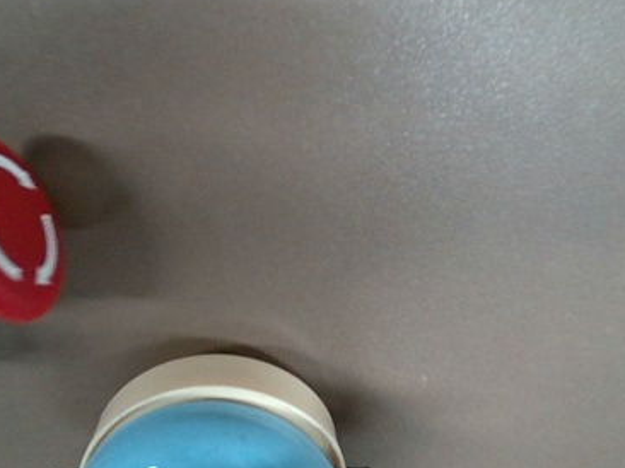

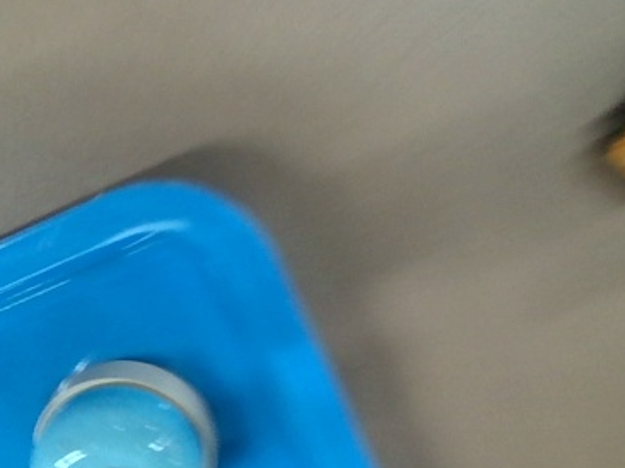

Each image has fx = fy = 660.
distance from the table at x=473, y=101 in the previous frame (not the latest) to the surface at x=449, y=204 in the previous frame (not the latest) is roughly 22 mm
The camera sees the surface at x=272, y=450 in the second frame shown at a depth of 252 mm.
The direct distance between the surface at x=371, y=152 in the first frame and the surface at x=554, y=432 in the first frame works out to 82 mm.
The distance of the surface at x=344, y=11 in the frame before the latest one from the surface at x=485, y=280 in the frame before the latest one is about 66 mm.
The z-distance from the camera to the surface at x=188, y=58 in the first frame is 134 mm.
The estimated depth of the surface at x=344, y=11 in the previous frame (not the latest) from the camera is 133 mm.
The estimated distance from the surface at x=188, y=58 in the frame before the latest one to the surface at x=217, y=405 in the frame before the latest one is 70 mm.
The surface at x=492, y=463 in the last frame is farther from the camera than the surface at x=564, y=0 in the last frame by 48 mm.
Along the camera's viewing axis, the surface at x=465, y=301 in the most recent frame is 242 mm out.
